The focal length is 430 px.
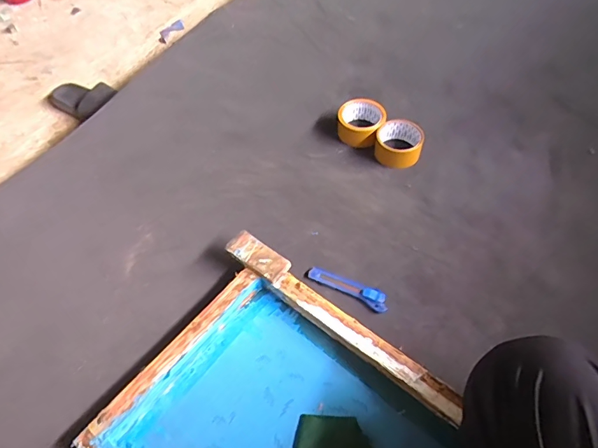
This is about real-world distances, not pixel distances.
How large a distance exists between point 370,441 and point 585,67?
721 millimetres

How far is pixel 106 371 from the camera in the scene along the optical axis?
60.4cm

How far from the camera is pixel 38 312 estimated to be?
0.68 metres

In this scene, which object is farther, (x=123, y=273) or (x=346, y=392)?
(x=123, y=273)

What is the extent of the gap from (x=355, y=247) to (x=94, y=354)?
424 millimetres

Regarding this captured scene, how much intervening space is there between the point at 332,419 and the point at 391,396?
0.09 metres

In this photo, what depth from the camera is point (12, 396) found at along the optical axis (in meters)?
0.62

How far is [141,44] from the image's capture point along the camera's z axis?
130.8 centimetres

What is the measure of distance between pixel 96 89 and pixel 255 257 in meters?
0.72

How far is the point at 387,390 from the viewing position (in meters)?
0.59

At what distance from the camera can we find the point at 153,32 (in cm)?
133.3

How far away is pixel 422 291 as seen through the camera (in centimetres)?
66.9

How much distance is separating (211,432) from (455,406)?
0.32 meters

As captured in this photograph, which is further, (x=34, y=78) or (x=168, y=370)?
(x=34, y=78)

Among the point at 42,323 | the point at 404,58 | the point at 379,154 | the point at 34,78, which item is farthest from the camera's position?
the point at 34,78

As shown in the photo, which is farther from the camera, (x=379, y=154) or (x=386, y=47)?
(x=386, y=47)

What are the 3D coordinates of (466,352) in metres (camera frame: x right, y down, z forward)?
(0.241, 0.185, 0.625)

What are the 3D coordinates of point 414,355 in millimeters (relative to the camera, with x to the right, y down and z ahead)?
(167, 190, 627)

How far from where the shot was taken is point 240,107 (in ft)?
2.97

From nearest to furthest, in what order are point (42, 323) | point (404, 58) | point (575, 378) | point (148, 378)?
point (575, 378)
point (148, 378)
point (42, 323)
point (404, 58)

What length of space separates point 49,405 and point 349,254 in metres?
0.48

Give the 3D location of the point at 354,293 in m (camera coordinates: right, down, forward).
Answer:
(0.087, 0.108, 0.679)

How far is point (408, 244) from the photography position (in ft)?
2.33
